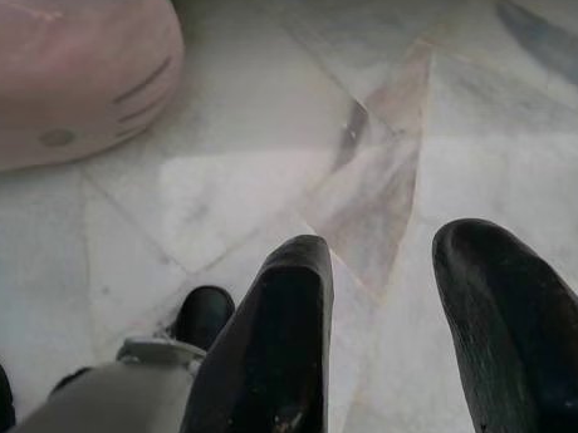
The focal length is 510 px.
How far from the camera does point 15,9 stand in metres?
0.391

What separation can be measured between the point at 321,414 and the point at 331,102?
0.654m

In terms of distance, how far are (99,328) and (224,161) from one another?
10.24 inches

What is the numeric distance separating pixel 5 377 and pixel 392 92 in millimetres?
616

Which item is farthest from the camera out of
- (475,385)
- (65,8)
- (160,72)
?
(160,72)

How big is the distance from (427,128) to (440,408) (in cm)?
38.4

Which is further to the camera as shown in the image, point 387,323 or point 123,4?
point 387,323

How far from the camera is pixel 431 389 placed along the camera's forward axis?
66.5 cm

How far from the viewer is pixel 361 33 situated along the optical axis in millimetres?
717

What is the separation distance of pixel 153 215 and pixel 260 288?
1.942 ft

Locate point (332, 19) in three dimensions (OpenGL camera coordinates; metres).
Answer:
(0.063, 0.282, -0.716)

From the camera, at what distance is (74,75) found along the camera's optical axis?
0.479 metres

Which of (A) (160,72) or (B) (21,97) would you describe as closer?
(B) (21,97)

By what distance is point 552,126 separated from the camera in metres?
0.746

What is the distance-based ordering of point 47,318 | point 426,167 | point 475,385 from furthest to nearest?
point 426,167 → point 47,318 → point 475,385

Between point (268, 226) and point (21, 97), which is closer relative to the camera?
point (21, 97)

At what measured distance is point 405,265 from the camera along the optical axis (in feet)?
2.228

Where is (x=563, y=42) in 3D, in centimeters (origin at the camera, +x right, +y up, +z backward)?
(43.9, 27.9, -78.3)

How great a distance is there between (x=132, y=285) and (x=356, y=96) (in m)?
0.390

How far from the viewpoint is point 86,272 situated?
2.068ft

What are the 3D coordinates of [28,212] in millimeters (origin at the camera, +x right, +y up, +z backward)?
(-318, 5, -625)

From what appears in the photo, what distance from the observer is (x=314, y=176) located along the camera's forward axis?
675 millimetres

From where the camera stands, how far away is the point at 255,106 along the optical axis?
0.673 meters
